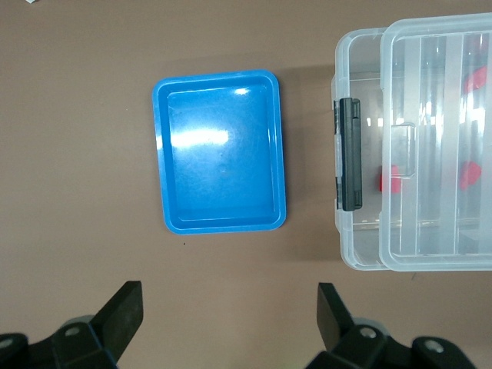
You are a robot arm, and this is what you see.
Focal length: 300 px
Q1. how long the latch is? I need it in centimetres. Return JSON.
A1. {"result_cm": 17.8}

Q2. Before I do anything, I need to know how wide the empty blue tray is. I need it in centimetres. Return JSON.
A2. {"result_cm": 26.9}

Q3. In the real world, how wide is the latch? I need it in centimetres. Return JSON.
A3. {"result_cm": 3.8}

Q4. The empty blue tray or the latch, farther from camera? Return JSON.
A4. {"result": "empty blue tray"}

